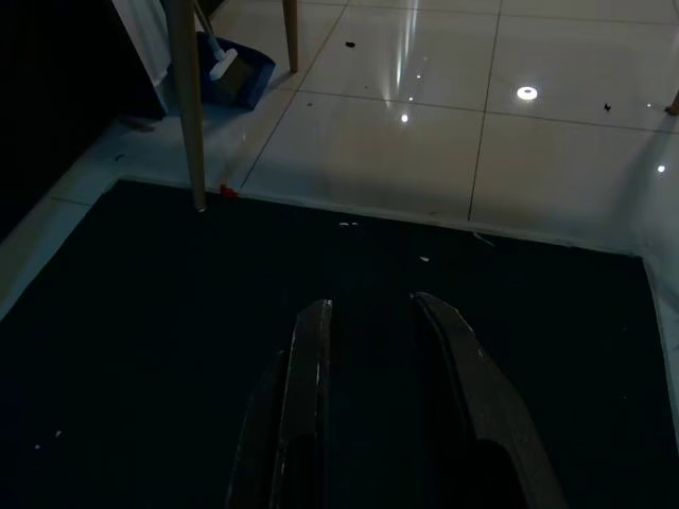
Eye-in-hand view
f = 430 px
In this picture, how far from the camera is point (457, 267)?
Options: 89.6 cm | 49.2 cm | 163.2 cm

89.6 cm

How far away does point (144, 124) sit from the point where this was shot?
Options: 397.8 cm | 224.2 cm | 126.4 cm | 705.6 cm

126.4 cm

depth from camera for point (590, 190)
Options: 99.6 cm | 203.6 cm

99.6 cm

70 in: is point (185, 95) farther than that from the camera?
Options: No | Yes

No

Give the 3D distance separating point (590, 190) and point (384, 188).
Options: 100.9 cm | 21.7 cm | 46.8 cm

46.8 cm

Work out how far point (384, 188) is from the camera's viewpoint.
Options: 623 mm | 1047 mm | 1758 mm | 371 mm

1047 mm

